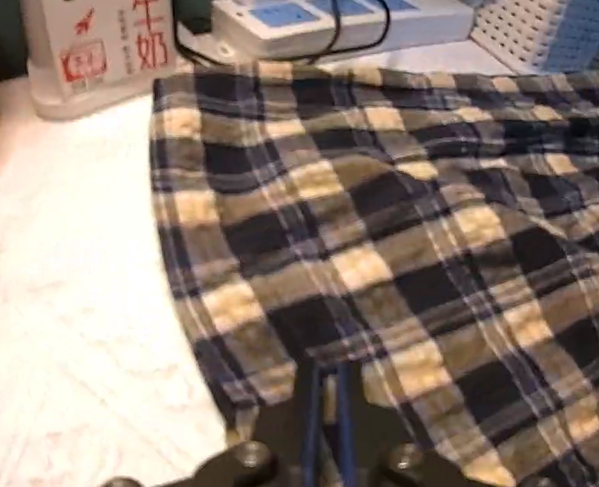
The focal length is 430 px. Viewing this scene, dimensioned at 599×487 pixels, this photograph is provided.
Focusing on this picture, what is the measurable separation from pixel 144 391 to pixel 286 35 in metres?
0.196

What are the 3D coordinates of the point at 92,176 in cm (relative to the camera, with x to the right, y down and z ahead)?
(-9.3, -3.1, 17.3)

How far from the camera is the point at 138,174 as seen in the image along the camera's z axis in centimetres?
17.6

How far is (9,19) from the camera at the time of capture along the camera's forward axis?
19.6cm

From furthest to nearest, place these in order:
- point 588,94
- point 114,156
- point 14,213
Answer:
point 588,94 > point 114,156 > point 14,213

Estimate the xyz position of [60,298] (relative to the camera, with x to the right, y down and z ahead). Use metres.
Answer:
(-0.088, 0.018, 0.137)

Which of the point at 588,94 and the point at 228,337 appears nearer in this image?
the point at 228,337

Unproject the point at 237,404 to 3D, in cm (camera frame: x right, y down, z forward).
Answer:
(-1.9, 4.7, 11.9)

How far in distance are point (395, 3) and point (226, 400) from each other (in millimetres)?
274

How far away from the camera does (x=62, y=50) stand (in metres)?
0.174

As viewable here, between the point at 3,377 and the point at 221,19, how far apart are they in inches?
9.00

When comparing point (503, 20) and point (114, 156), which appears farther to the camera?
point (503, 20)

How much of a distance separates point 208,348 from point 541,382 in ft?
0.376

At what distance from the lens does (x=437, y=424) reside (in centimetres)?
11.8

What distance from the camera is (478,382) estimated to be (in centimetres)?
12.6

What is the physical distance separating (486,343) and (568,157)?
13.7cm

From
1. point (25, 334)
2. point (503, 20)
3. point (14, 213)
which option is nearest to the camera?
point (25, 334)

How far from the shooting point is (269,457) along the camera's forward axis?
2.98 inches

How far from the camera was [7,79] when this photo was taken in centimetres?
22.4

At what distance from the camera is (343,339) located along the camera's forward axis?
13.4 centimetres

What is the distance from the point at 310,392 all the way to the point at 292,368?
2.4 centimetres

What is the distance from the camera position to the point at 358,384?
0.105m

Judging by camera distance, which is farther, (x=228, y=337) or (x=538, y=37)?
(x=538, y=37)
